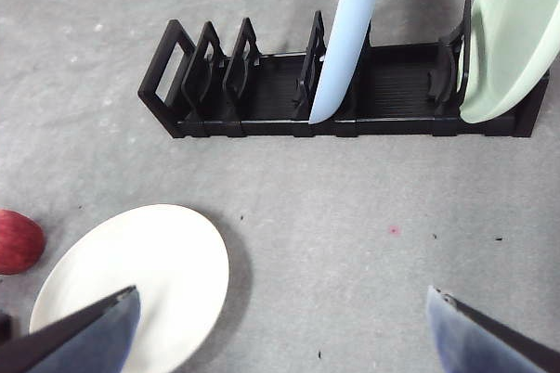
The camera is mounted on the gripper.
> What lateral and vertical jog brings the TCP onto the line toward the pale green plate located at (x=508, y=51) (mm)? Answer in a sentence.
The horizontal and vertical correction to target the pale green plate located at (x=508, y=51) is 195 mm right and 74 mm up.
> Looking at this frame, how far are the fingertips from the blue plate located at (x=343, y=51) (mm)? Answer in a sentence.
The straight-line distance between the gripper tips and the blue plate located at (x=343, y=51) is 251 mm.
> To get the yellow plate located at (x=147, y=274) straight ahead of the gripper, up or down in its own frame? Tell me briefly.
The gripper should go down.
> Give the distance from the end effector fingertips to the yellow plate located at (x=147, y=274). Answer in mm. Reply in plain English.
Distance from the fingertips to the yellow plate located at (x=147, y=274): 342 mm.
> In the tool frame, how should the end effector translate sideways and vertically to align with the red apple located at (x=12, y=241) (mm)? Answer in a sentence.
It's 299 mm left and 115 mm down in the gripper's frame.
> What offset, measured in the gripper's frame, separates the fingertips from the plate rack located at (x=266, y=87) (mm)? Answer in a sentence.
Seen from the gripper's frame, the fingertips reach the plate rack located at (x=266, y=87) by moving 31 mm left, 34 mm up and 421 mm forward.
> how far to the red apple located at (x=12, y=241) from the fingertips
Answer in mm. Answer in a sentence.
From the fingertips, the distance to the red apple located at (x=12, y=241) comes to 434 mm.
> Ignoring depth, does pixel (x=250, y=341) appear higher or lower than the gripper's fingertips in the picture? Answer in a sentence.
Pixel (x=250, y=341) is lower in the picture.
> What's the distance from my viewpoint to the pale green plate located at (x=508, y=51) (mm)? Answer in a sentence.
The pale green plate located at (x=508, y=51) has a depth from the camera of 380 mm.
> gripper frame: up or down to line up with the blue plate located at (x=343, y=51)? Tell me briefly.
The gripper should go up.
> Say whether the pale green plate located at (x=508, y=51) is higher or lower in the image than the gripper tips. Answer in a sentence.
In the image, the pale green plate located at (x=508, y=51) appears higher than the gripper tips.
